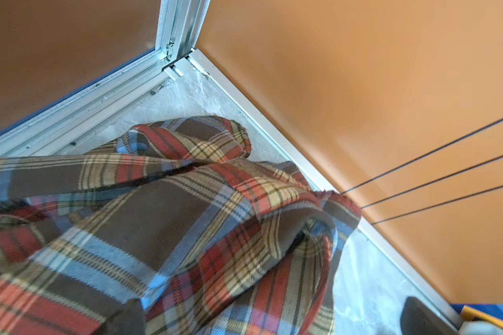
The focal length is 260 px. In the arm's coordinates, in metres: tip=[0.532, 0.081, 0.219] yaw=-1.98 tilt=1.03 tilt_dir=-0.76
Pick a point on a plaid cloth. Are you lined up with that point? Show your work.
Plaid cloth: pixel (185, 228)
Spot straight below the gripper: (208, 312)
Gap right in the picture ≈ -0.023 m
Gap up in the picture ≈ 0.040 m
Picture right, in the arm's axes = (cos(yaw), sin(yaw)) = (cos(-1.98), sin(-1.98)) = (-0.398, -0.917)
Picture up, in the arm's axes = (-sin(yaw), cos(yaw)) = (0.917, -0.398)
Move = gap right × picture right + gap up × picture up = -0.023 × (-0.398, -0.917) + 0.040 × (0.917, -0.398) = (0.046, 0.005) m
New position = tip + move = (0.532, 0.081) + (0.046, 0.005) = (0.578, 0.086) m
Length of the move = √(0.046² + 0.005²) = 0.046 m
Lined up (within 0.02 m)? 0.046 ≥ 0.02, so no
